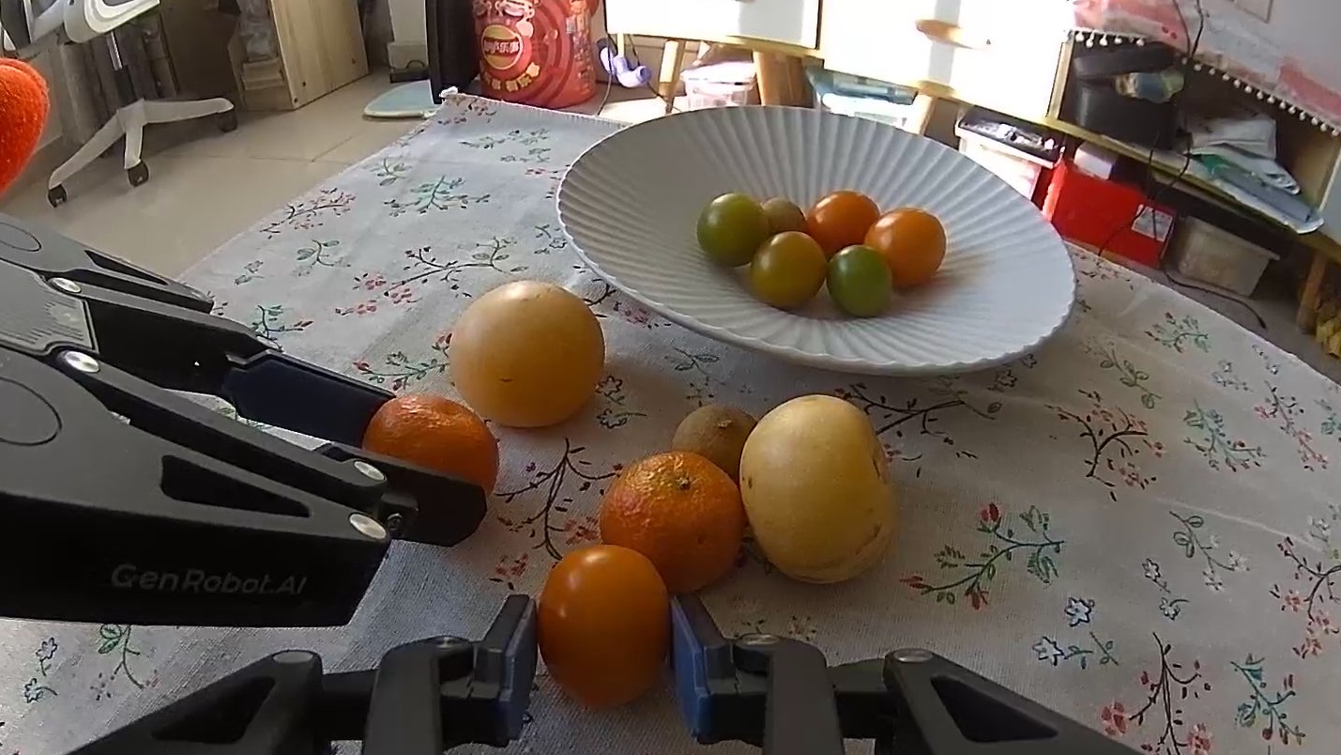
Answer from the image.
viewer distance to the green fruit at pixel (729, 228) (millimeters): 258
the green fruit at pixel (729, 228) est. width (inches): 1.0
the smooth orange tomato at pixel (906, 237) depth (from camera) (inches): 9.8
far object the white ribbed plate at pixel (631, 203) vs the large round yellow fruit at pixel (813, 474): white ribbed plate
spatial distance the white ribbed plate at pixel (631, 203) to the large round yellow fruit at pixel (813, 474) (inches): 6.5
